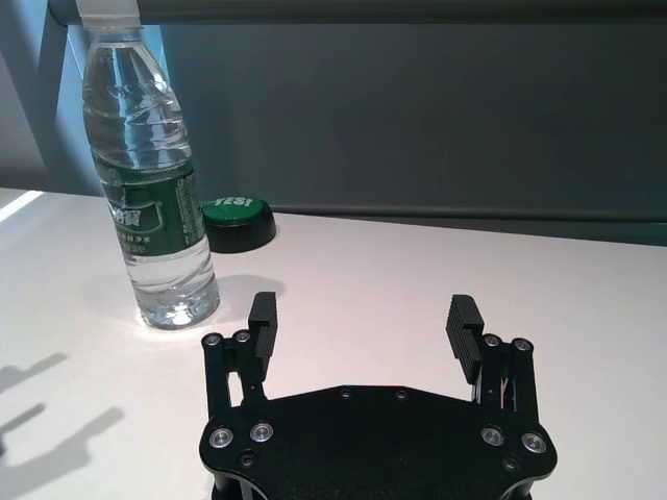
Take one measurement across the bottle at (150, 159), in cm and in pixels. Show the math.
Actual span ≈ 5.9 cm
Endpoints: (97, 173), (190, 149)
Apparent span = √((190 - 97)² + (173 - 149)²) = 96 px
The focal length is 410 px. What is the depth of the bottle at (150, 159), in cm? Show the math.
Distance from the camera = focal length × actual span / apparent span = 410 × 5.9 / 96 = 25.2 cm
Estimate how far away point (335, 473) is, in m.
0.09
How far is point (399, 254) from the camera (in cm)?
41.3
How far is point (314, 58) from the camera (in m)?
0.84
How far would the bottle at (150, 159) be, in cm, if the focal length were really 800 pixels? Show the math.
Distance from the camera = focal length × actual span / apparent span = 800 × 5.9 / 96 = 49.2 cm
